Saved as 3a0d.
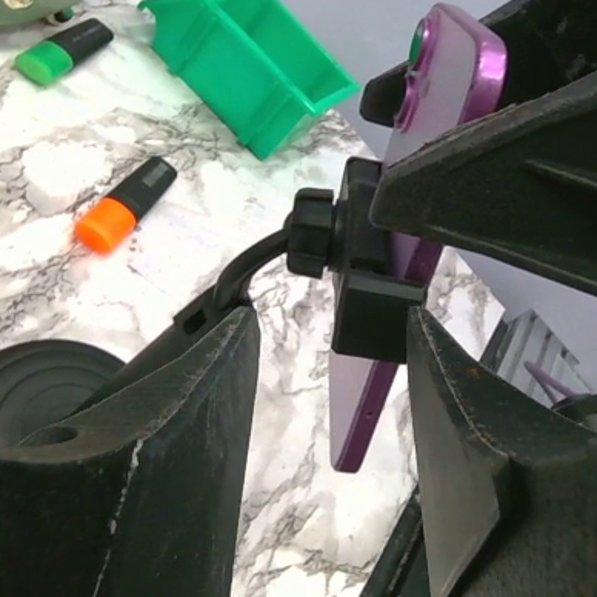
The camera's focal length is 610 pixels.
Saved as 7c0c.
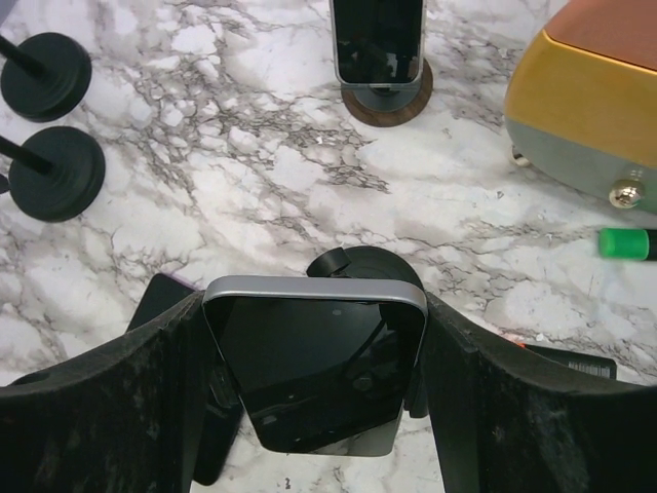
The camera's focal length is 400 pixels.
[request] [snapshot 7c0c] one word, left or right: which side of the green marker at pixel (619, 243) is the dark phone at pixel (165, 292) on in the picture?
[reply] left
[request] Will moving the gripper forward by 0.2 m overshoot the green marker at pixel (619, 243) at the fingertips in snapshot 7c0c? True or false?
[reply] true
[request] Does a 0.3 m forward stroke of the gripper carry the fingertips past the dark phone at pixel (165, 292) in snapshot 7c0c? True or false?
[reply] true
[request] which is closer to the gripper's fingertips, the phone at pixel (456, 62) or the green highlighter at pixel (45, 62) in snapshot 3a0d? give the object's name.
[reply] the phone
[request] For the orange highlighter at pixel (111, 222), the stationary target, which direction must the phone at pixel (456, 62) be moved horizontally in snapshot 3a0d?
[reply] left
